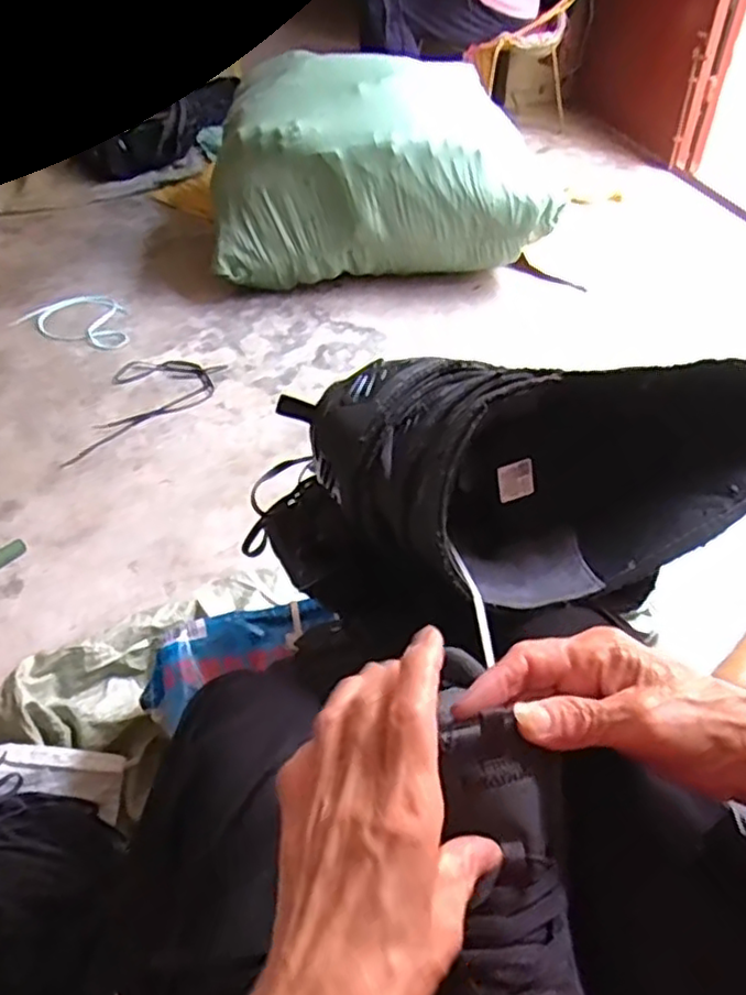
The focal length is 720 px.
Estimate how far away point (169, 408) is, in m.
1.345
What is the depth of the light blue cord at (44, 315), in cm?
158.0
